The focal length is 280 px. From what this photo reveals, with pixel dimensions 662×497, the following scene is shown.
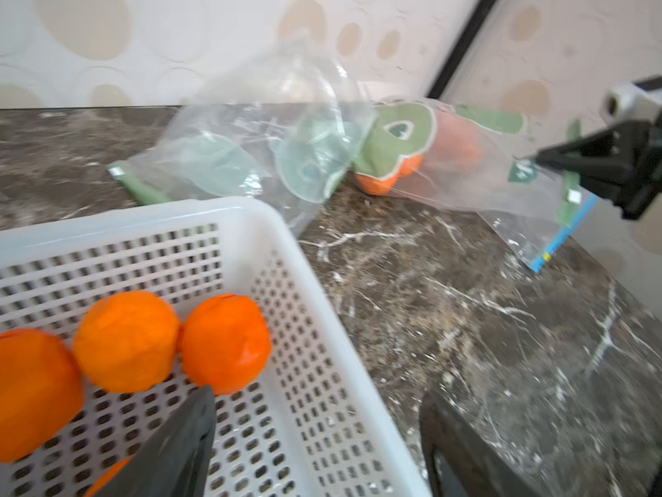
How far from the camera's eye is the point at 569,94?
1.943 ft

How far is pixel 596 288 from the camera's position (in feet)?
1.68

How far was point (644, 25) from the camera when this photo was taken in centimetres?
50.0

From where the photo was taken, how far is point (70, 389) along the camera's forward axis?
174 millimetres

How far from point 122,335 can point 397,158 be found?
37.5 centimetres

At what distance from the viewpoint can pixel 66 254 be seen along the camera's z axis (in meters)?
0.18

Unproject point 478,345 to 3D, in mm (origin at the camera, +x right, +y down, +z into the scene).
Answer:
(185, 114, 365)

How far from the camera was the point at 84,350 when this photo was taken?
6.81 inches

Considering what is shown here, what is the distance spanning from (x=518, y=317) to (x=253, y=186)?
15.83 inches

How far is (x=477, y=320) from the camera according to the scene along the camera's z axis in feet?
1.27

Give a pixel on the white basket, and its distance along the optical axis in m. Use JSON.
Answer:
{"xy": [305, 275], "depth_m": 0.214}

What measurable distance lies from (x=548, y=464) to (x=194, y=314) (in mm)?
384

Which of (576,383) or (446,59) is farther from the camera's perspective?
(446,59)

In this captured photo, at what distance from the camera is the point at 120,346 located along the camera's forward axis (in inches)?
7.04

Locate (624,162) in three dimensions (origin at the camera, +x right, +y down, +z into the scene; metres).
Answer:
(0.279, -0.077, 0.283)

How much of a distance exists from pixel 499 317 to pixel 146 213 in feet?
1.43

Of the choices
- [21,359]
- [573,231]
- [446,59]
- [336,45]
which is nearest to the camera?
[21,359]
